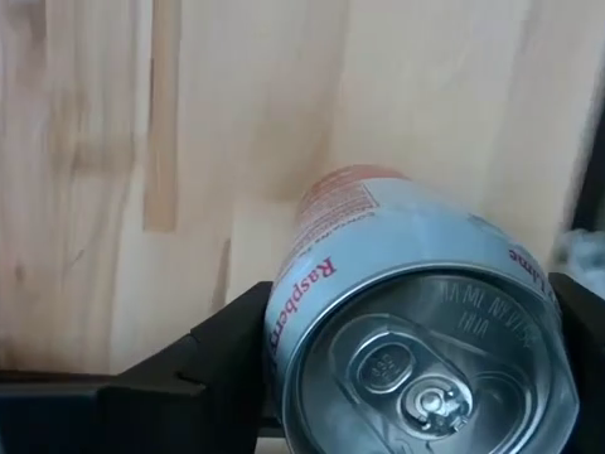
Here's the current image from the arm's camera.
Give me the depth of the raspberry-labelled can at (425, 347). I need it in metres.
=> 0.075 metres
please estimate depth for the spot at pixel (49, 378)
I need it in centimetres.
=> 21.7 centimetres
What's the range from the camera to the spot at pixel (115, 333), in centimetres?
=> 21.8 centimetres
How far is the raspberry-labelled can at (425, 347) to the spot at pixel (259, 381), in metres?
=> 0.035 metres
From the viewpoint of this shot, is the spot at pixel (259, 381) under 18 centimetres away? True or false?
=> true
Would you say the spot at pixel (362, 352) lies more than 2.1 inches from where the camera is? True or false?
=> true
